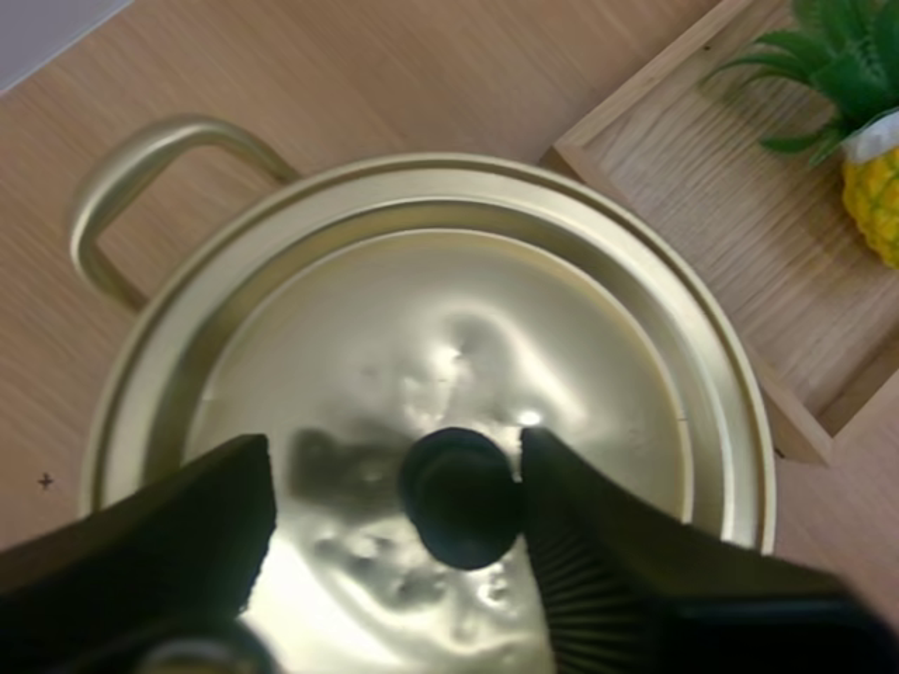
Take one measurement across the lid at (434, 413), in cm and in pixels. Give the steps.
Actual size ≈ 16.4 cm
Endpoints: (100, 411), (763, 415)
Apparent size = √((763 - 100)² + (415 - 411)²) = 663 px
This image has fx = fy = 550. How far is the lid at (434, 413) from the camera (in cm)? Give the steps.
Distance from the camera = focal length · actual size / apparent size = 550 · 16.4 / 663 = 13.6 cm
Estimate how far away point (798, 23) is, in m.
0.202
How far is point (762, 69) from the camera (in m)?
0.229
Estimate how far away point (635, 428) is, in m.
0.143
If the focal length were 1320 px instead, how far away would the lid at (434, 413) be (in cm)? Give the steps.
Distance from the camera = focal length · actual size / apparent size = 1320 · 16.4 / 663 = 32.7 cm
